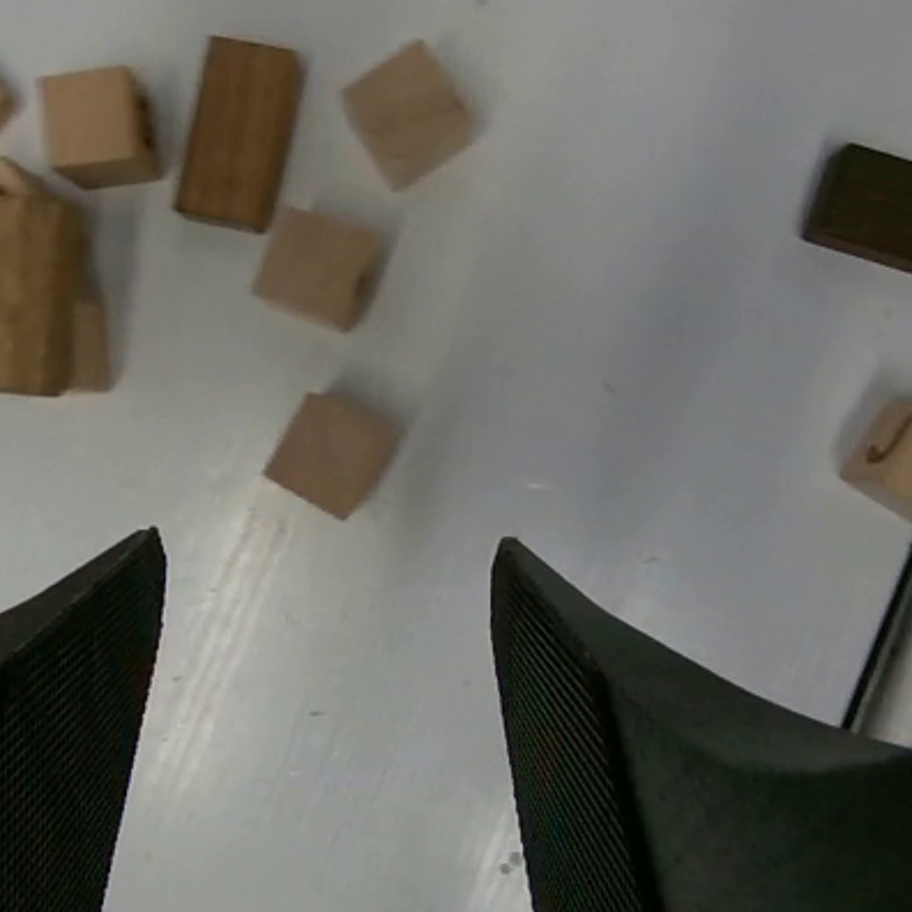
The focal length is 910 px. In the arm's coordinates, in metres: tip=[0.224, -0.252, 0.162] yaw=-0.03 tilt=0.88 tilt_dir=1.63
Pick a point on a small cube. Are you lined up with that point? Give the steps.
Small cube: pixel (330, 452)
Spot straight below the gripper: (391, 493)
Error right in the picture ≈ -0.017 m
Error up in the picture ≈ 0.014 m
Picture right, in the arm's axes = (cos(yaw), sin(yaw)) = (cos(-0.03), sin(-0.03)) = (1.000, -0.030)
Picture up, in the arm's axes = (-sin(yaw), cos(yaw)) = (0.030, 1.000)
Move = error right × picture right + error up × picture up = -0.017 × (1.000, -0.030) + 0.014 × (0.030, 1.000) = (-0.017, 0.015) m
Goal = tip + move = (0.224, -0.252) + (-0.017, 0.015) = (0.207, -0.237) m
Distance to move = √((-0.017)² + 0.015²) = 0.023 m
Lined up (within 0.02 m)? 0.023 ≥ 0.02, so no
